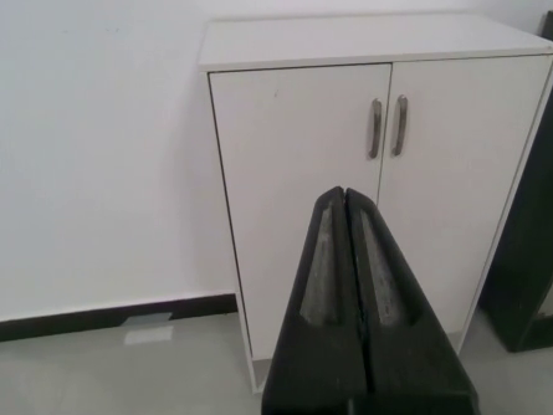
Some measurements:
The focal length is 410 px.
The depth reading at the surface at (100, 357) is 103.7 cm.
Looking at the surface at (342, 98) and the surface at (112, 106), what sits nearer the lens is the surface at (342, 98).
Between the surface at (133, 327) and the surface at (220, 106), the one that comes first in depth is the surface at (220, 106).
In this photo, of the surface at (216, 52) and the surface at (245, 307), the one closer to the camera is the surface at (216, 52).
